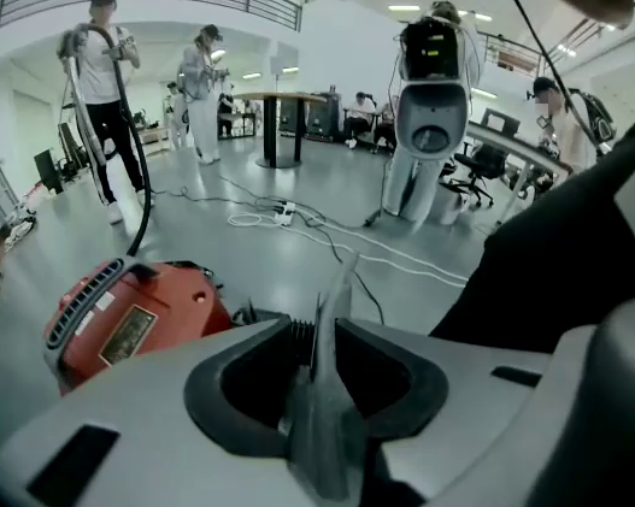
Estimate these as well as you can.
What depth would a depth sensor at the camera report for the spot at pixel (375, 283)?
Around 75 centimeters.
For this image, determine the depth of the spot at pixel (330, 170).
189 centimeters.
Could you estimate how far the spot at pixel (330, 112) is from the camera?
Looks like 304 centimeters.
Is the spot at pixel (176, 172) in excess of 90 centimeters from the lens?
yep
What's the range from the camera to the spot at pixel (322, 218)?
I'd say 110 centimeters.
